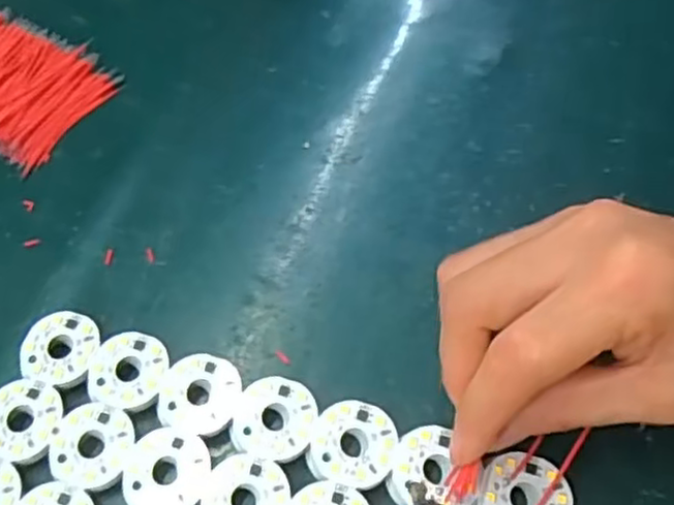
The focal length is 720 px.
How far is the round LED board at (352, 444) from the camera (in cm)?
26.2
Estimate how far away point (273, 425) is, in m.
0.27
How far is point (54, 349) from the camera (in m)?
0.29
